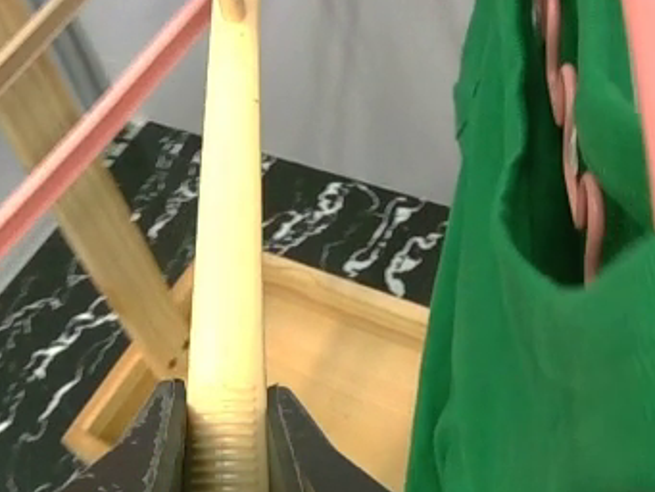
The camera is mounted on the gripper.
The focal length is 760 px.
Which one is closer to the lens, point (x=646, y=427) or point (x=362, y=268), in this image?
point (x=646, y=427)
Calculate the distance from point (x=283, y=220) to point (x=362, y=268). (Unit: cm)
approx 10.6 cm
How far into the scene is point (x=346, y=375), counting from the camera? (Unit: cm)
Estimated at 64.9 cm.
